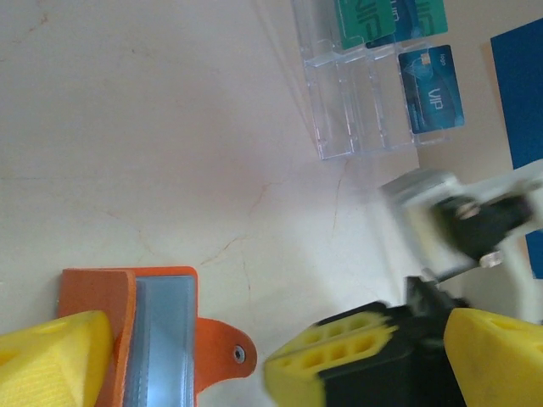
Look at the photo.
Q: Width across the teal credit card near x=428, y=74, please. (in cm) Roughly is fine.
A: Around 5 centimetres across.
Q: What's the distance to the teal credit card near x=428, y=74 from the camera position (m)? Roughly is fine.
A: Approximately 0.34 metres.
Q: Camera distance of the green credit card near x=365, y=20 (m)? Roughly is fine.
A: 0.34 metres from the camera.
